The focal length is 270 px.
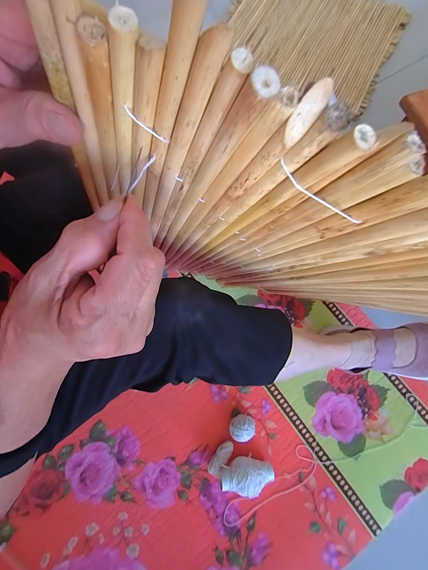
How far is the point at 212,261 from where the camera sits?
0.38 metres

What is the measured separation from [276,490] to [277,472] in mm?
33

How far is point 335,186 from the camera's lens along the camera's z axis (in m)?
0.14

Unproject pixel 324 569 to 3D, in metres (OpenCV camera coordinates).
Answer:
(0.205, 0.527, 0.501)

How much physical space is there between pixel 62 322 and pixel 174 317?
0.386 ft

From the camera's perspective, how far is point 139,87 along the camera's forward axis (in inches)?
4.40

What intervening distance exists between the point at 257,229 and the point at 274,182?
6.7 centimetres

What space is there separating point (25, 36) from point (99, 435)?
66.8cm

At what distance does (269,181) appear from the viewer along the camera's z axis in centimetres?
14.8

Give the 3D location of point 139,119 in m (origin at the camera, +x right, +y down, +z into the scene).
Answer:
(-0.035, -0.079, 0.129)

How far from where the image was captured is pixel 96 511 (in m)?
0.57

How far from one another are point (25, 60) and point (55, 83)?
46mm

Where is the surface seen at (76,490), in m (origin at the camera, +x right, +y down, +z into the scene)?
(-0.298, 0.445, 0.586)

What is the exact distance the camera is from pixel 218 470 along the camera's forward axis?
528mm

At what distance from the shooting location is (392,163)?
4.30 inches

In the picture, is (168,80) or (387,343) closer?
(168,80)

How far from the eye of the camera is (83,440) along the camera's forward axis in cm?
59.6

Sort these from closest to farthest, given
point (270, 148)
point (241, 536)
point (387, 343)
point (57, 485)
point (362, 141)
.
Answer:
point (362, 141), point (270, 148), point (387, 343), point (241, 536), point (57, 485)

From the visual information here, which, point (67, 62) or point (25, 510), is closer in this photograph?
point (67, 62)

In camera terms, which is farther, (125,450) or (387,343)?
(125,450)

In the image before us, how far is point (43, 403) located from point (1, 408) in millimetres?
29

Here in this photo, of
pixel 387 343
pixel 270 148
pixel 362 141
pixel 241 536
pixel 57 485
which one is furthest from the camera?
pixel 57 485

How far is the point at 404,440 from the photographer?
553mm
